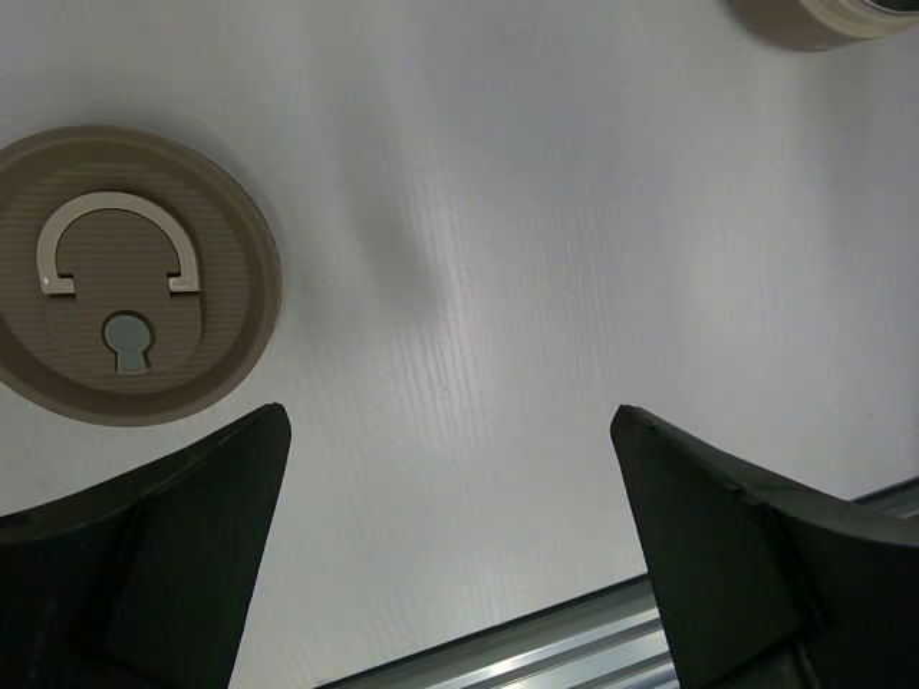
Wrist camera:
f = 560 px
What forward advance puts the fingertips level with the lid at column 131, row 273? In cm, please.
7.6 cm
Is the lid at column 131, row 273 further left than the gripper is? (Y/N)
Y
